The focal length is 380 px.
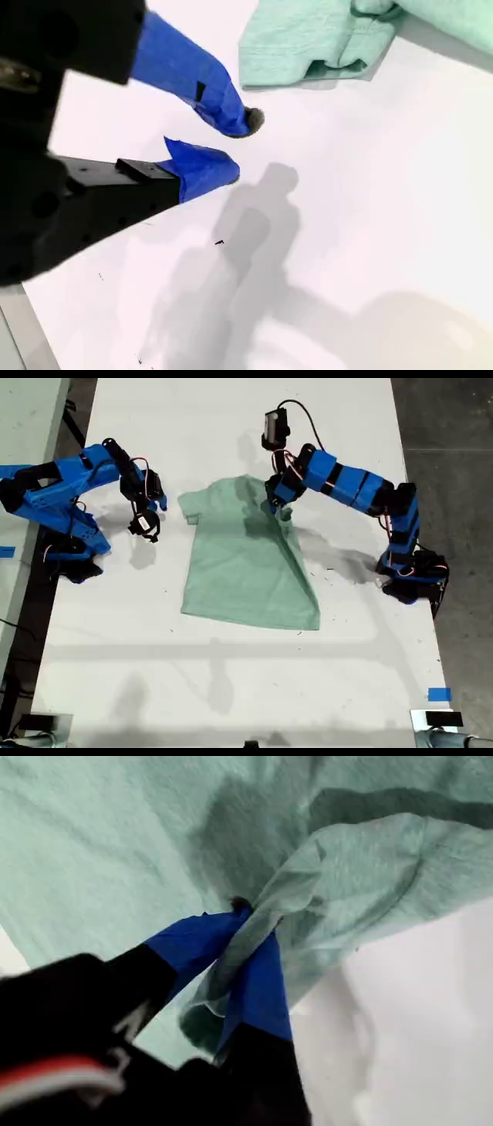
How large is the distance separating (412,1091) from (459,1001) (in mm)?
66

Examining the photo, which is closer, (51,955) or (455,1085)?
(455,1085)

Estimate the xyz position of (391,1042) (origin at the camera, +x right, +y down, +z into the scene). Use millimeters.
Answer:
(84, 58, 217)

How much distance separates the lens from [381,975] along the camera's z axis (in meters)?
0.205

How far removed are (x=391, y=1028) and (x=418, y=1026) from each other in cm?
1.4

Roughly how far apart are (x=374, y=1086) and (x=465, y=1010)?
0.245 ft

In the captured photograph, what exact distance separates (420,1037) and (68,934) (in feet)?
0.836

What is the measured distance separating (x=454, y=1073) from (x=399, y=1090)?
0.033 meters

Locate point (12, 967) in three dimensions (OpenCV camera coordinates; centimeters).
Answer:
(-20.1, 2.3, 33.3)

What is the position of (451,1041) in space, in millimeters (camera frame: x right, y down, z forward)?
(110, 53, 202)

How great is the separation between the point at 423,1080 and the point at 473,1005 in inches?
2.18

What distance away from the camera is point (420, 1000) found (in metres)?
0.201

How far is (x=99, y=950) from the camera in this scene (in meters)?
0.293

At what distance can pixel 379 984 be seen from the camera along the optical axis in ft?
0.678

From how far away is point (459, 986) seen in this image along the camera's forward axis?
7.58 inches

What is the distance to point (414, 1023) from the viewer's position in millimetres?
207

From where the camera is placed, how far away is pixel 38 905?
291 mm

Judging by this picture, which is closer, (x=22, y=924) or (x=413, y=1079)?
(x=413, y=1079)

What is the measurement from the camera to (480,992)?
0.190 m

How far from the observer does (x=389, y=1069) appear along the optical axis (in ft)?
0.737
